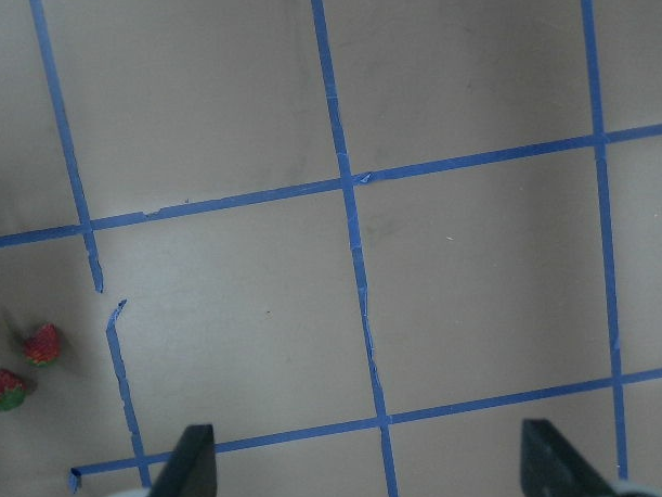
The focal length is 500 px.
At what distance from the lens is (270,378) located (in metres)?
0.484

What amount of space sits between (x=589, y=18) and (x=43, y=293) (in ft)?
1.822

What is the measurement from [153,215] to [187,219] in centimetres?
3.2

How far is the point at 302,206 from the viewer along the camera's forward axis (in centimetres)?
46.3

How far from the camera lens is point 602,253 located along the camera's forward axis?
478 millimetres

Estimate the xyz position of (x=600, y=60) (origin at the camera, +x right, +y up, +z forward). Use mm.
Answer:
(242, 169, 453)

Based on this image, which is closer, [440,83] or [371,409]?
[440,83]

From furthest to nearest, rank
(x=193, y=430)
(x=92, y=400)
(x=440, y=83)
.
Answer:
(x=92, y=400), (x=440, y=83), (x=193, y=430)

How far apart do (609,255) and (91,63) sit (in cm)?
50.5

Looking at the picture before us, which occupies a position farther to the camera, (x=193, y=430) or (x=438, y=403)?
(x=438, y=403)

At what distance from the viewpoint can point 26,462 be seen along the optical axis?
487mm

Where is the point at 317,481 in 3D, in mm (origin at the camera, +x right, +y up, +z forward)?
(-13, -233, 501)

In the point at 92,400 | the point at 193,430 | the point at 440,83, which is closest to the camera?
the point at 193,430

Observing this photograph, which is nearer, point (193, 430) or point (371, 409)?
point (193, 430)

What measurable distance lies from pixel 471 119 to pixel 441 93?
0.036 metres

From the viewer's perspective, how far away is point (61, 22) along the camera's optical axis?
434 millimetres

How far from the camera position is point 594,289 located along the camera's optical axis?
1.583ft

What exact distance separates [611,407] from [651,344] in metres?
0.073

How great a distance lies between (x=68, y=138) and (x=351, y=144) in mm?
254

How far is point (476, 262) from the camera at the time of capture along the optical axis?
47.5 centimetres

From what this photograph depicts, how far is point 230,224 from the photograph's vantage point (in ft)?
1.519

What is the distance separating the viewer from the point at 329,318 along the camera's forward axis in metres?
0.478

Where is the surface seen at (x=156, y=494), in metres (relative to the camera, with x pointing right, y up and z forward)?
(-0.038, -0.054, 0.109)
